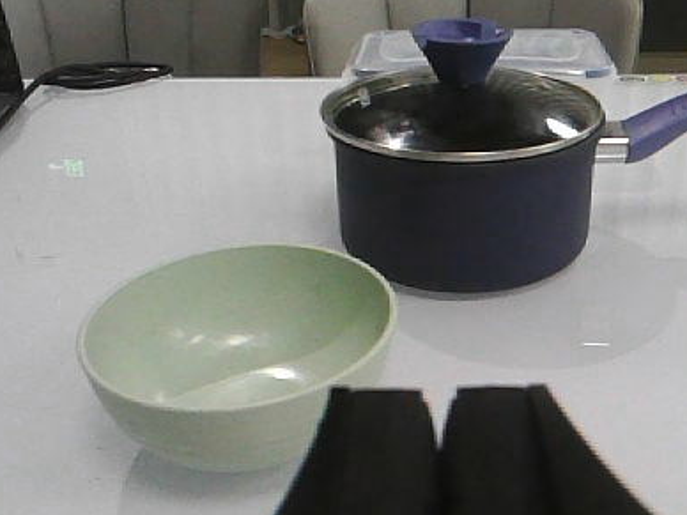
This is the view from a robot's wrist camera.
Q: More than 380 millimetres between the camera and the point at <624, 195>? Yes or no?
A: Yes.
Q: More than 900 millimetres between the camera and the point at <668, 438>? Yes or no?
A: No.
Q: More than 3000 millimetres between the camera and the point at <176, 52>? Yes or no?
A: No.
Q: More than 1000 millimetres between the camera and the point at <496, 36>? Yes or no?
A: No.
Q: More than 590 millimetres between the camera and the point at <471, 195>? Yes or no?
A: No.
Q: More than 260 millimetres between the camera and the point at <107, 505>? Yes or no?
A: Yes.
